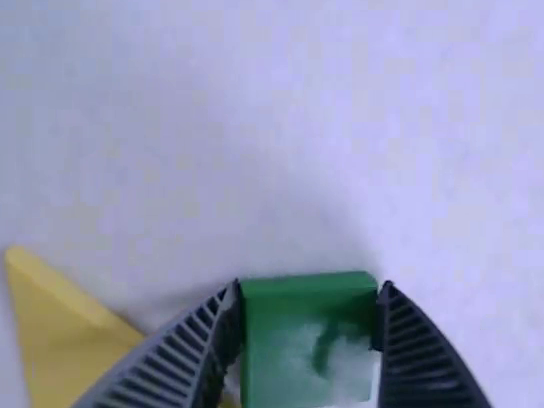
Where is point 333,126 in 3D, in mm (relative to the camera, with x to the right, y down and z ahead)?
(16, -20, 116)

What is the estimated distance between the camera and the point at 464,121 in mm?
120

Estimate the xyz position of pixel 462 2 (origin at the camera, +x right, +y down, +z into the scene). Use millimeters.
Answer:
(45, -48, 111)

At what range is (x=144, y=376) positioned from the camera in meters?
0.09

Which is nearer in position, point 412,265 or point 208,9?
point 208,9

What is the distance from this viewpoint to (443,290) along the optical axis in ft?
0.44

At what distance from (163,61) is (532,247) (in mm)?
114

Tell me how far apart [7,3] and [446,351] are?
4.74 inches

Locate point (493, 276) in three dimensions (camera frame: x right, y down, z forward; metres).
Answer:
(0.065, 0.021, 0.135)

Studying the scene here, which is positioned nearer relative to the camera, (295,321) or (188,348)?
(188,348)

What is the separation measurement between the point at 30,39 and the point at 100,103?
20mm

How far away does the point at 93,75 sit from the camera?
0.10 metres

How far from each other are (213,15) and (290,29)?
0.059 ft

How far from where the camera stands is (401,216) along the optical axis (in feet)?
0.41

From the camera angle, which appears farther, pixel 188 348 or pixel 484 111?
pixel 484 111

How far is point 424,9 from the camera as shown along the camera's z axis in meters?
0.11

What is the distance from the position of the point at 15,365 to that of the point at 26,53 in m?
0.09

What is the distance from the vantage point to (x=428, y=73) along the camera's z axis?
115 mm

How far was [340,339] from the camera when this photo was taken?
12.4 cm

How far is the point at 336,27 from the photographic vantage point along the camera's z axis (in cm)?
10.9
